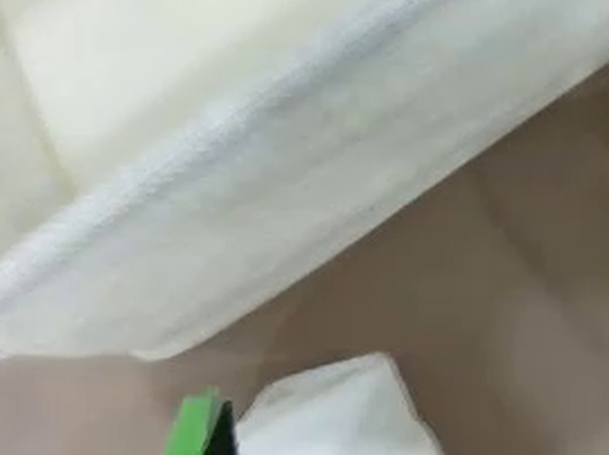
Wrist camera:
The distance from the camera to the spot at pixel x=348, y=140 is 170 mm.
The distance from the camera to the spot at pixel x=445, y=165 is 243 mm.
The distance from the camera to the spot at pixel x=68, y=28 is 293 mm.
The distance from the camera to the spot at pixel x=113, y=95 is 286 mm.
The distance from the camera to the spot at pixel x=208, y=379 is 274 mm.
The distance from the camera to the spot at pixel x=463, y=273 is 256 mm.
